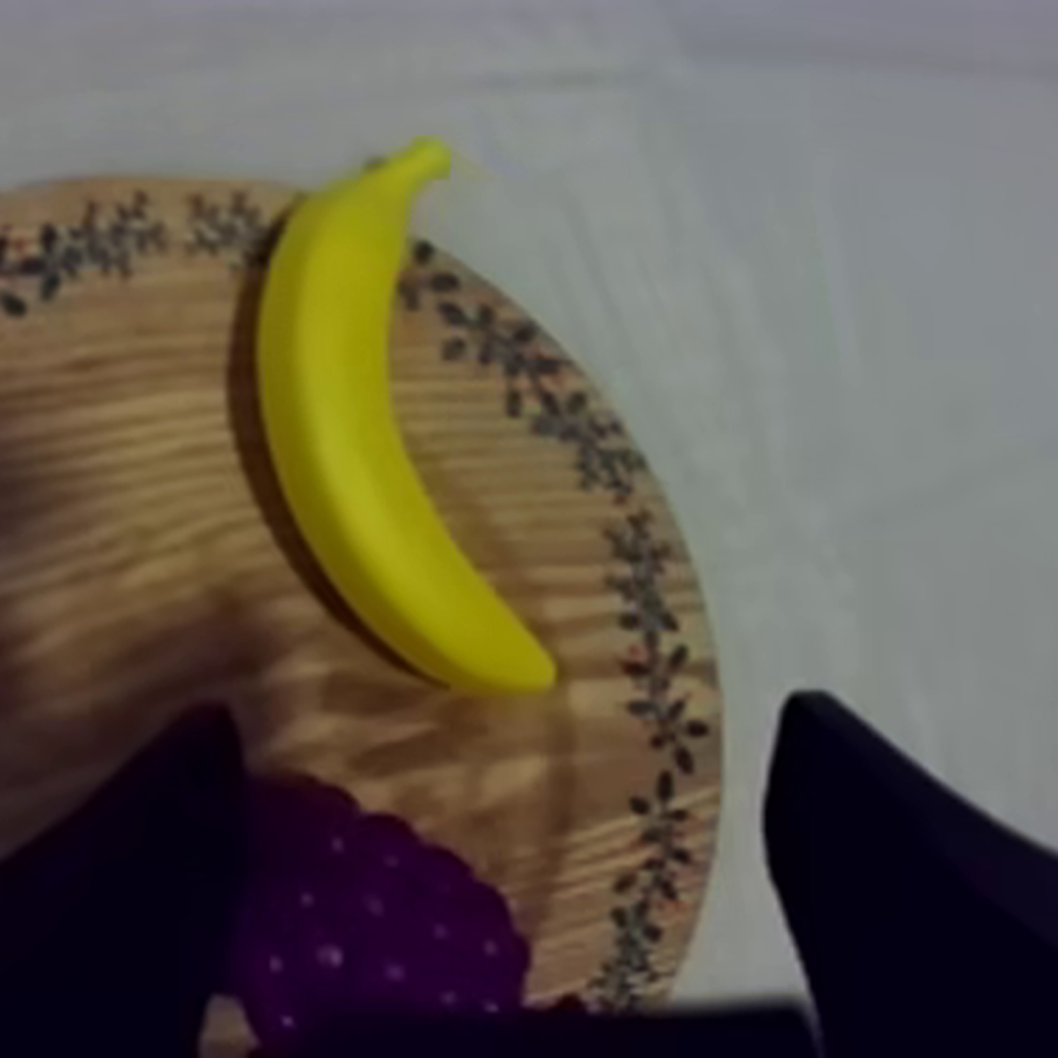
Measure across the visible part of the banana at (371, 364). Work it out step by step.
Physical size ≈ 13.9 cm
Opposite edges: (334, 185), (436, 678)
Size in pixels = √((436 - 334)² + (678 - 185)²) = 503 px
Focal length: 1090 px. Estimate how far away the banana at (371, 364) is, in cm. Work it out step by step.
Distance = focal length · physical size / size in pixels = 1090 · 13.9 / 503 = 30.1 cm
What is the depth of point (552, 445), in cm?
32.7
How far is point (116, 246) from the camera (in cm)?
28.5
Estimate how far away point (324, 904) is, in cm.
25.5
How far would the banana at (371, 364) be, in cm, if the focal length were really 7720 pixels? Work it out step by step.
Distance = focal length · physical size / size in pixels = 7720 · 13.9 / 503 = 213.3 cm
